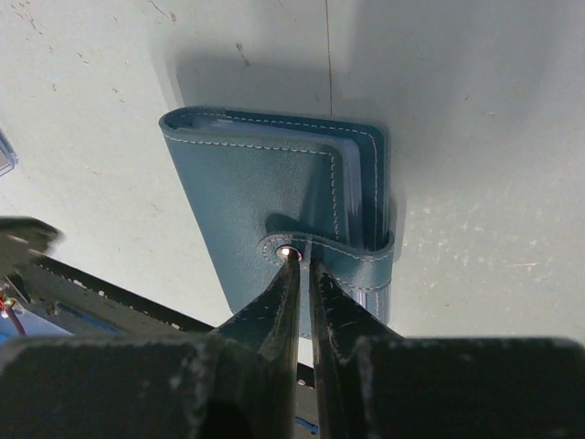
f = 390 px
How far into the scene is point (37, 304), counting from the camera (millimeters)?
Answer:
424 mm.
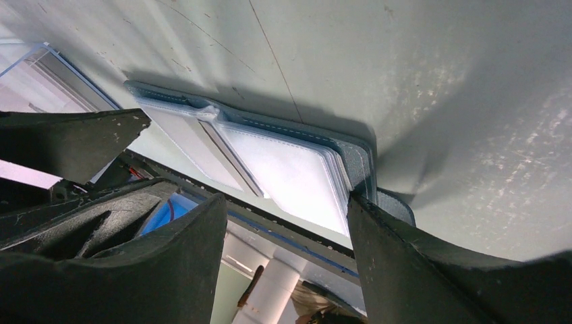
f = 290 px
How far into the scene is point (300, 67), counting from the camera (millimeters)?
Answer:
93 mm.
